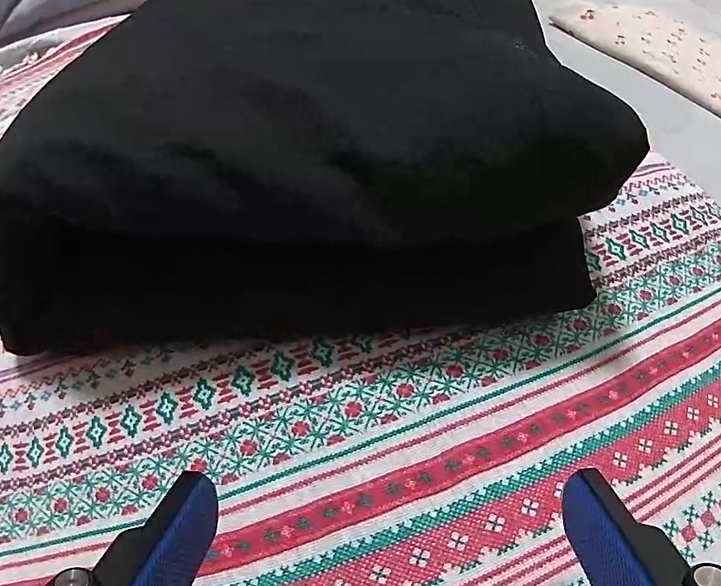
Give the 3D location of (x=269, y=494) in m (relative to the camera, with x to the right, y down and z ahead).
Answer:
(-0.035, 0.075, 0.179)

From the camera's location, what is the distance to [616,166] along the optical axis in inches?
6.45

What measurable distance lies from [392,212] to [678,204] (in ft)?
0.702

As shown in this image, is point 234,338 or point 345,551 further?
point 234,338

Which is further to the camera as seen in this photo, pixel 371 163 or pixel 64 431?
pixel 64 431

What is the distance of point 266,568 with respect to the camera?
161 mm

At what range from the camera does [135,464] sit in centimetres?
18.8

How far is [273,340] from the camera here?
0.224 metres

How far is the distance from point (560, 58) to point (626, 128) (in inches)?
12.42

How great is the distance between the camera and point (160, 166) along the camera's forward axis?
16.6cm

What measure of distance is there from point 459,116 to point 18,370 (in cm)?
23.6

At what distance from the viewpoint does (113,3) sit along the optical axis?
55.4 centimetres

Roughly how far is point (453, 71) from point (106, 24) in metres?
0.555

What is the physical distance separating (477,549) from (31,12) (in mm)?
773

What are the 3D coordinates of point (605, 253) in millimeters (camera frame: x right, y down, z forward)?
(130, -23, 252)

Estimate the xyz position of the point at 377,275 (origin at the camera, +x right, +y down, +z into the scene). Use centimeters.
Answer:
(0.7, -0.7, 21.3)

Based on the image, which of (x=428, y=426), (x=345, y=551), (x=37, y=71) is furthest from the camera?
(x=37, y=71)

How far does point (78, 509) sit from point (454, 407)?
163 mm

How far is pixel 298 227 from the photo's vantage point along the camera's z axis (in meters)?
0.177

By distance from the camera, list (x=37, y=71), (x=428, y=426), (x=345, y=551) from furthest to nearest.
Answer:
(x=37, y=71) > (x=428, y=426) > (x=345, y=551)

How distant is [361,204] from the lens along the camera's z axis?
0.173 meters

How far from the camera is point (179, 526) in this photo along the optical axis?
96 millimetres

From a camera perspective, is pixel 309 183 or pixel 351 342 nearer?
pixel 309 183
